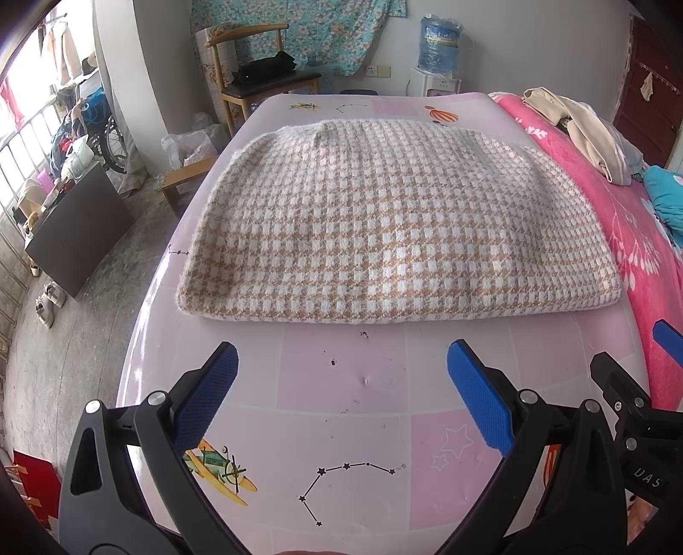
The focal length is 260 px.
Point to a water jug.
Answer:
[440, 43]

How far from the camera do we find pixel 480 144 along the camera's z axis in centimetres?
28.5

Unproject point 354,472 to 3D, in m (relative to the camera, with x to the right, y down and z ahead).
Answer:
(0.008, 0.138, 0.143)

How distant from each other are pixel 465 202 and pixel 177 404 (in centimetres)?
23.6

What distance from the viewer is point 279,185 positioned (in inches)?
9.37

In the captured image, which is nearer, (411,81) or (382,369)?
(382,369)

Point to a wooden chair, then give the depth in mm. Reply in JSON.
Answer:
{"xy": [256, 81], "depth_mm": 917}

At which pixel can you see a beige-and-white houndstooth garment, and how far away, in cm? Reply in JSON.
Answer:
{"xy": [397, 226], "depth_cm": 20.4}

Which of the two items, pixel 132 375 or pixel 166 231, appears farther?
pixel 166 231

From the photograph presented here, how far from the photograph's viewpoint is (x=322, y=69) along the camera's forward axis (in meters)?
1.302

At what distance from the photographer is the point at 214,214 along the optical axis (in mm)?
220

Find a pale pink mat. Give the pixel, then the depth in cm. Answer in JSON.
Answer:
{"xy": [342, 384], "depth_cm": 18.0}

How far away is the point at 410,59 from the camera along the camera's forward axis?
1276mm

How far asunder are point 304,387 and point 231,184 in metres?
0.202

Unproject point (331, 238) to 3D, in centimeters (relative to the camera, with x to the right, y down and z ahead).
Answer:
(-1.0, -2.8, 21.4)

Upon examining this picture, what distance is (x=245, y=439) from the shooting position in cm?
15.5

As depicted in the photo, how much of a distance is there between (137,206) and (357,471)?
1.586m

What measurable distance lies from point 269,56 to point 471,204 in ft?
5.711

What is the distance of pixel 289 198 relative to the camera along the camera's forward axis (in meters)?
0.228

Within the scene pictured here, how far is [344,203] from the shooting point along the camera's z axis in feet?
0.712

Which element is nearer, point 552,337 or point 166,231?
point 552,337
